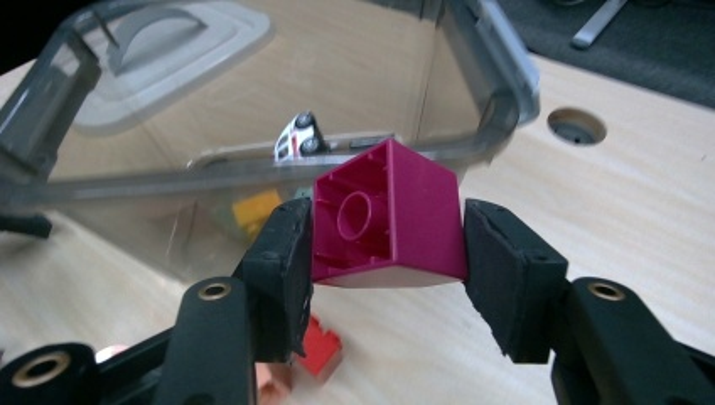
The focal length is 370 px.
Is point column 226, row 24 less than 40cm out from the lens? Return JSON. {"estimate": true}
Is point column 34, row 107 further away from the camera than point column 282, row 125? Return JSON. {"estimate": false}
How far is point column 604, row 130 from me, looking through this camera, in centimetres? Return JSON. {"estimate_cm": 32.6}
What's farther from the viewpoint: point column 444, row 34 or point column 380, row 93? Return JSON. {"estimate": "point column 380, row 93"}
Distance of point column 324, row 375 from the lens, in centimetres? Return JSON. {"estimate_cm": 20.4}
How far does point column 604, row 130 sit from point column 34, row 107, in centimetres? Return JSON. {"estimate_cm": 41.0}
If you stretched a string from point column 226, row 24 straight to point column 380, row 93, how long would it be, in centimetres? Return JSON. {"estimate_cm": 12.2}
